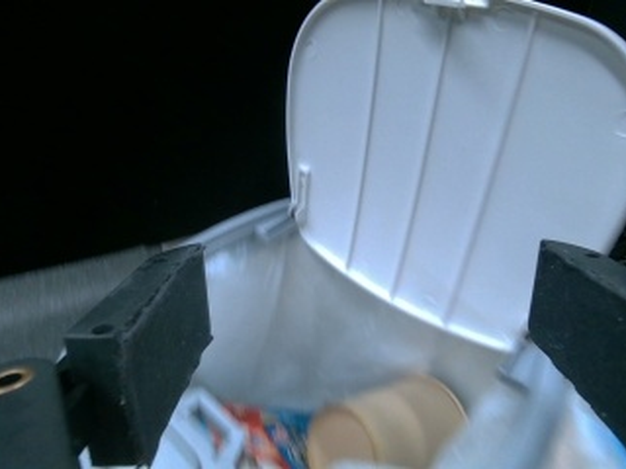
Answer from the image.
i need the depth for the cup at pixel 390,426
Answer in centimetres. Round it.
Around 23 cm

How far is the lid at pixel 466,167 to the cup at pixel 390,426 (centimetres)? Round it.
Around 15 cm

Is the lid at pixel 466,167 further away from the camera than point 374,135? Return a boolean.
False

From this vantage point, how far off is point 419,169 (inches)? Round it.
Around 8 in

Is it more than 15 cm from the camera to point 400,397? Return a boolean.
True

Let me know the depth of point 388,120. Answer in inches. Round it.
Around 8 in

